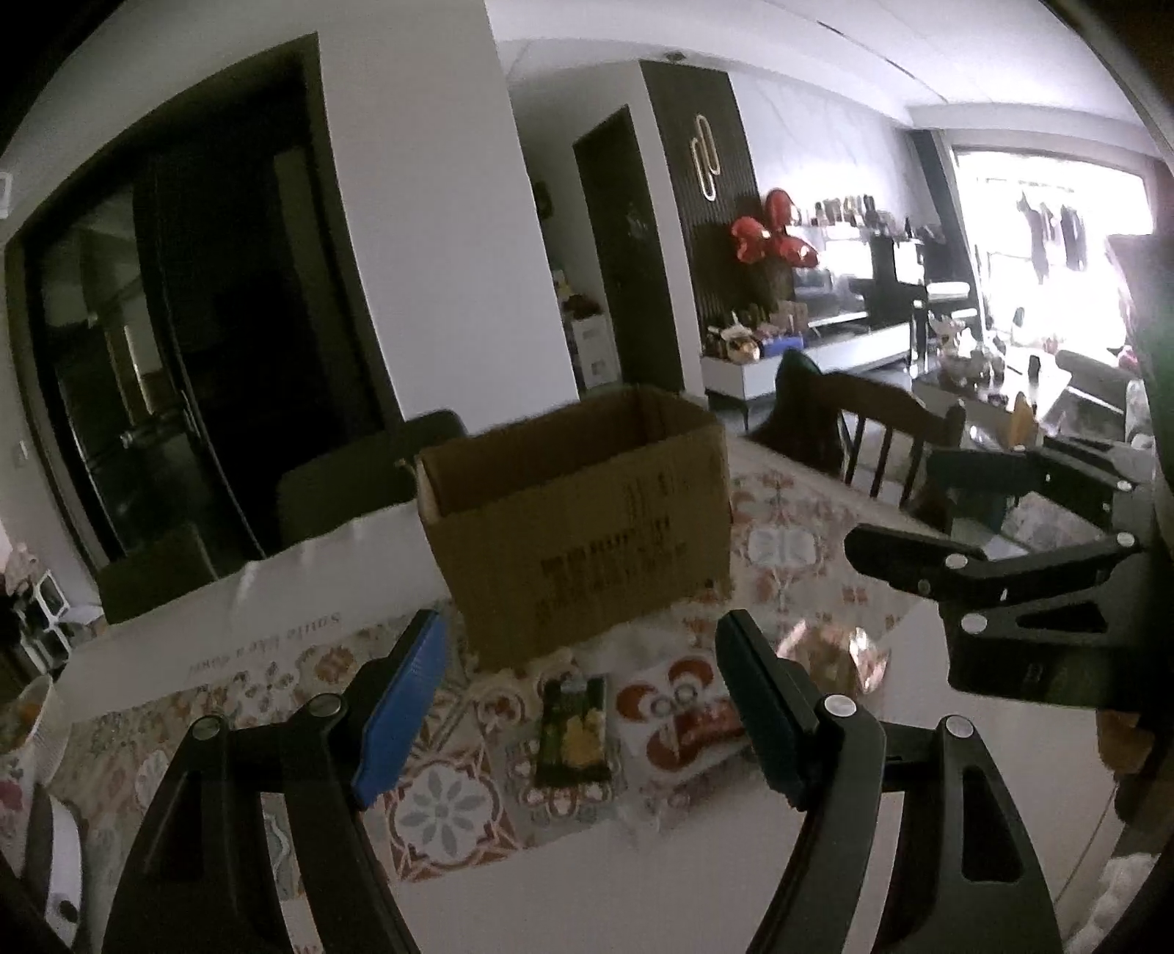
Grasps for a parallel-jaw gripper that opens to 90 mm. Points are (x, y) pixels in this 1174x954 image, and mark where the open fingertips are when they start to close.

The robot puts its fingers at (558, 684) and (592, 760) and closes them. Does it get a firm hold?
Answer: No

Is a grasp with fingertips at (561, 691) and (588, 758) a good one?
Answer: No

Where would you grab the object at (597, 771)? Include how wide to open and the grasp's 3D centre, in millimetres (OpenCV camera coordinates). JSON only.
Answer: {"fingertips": [[528, 734], [621, 724]], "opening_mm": 67, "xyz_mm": [-6, 161, 285]}

